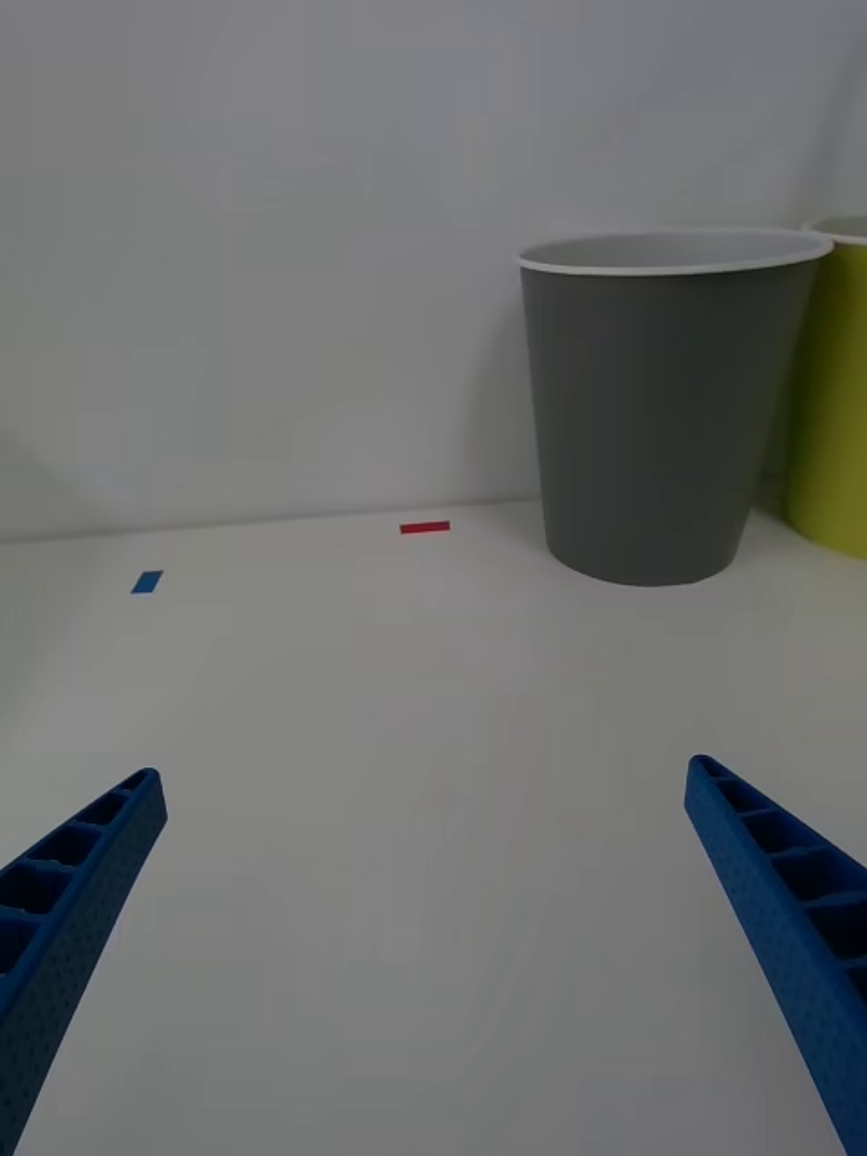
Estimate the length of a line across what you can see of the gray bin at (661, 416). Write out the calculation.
Actual size ~ 26.9 cm
Edge pixels: (675, 234), (684, 582)
Apparent size = sqrt((684 - 675)**2 + (582 - 234)**2) = 348 px
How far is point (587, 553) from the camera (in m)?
0.541
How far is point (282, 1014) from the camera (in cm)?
27.7
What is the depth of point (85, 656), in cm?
50.0
